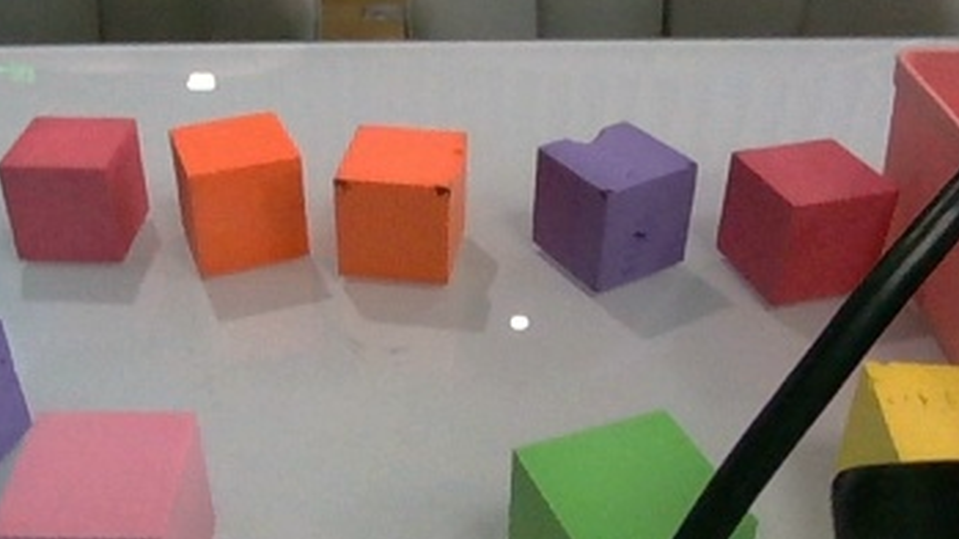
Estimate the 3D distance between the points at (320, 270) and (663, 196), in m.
0.187
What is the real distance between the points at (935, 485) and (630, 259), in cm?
36.3
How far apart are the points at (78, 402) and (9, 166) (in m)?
0.145
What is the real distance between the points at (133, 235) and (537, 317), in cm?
22.5
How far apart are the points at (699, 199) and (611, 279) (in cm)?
6.2
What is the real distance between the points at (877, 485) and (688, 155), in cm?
37.3
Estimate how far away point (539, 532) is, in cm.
37.0
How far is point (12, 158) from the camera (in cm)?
57.1
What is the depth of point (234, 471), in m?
0.454
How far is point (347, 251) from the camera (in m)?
0.572
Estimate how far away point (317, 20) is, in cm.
93.8
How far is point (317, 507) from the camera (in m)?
0.451
